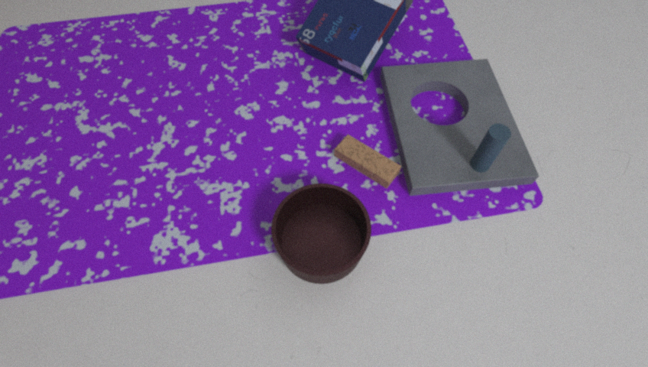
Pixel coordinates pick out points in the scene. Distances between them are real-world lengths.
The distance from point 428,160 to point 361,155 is 5.3 cm.
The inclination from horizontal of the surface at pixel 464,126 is 0°.
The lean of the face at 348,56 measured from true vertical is 65°.
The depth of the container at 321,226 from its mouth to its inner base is 2.3 cm.
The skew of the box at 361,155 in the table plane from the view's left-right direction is 37°.
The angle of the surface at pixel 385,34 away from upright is 1°.
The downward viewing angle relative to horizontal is 60°.
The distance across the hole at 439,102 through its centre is 5.0 cm.
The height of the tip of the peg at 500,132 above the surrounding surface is 4.2 cm.
